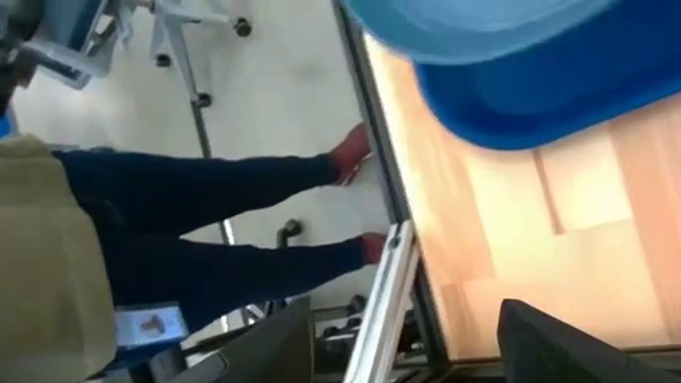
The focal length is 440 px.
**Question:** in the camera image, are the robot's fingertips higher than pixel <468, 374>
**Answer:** yes

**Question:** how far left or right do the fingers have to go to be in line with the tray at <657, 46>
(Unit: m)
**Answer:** right by 0.136

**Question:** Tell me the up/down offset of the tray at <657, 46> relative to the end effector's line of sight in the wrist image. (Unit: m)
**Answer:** up by 0.074

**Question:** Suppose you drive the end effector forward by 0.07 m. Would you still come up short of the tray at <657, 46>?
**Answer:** yes

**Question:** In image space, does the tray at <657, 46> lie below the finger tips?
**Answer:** no

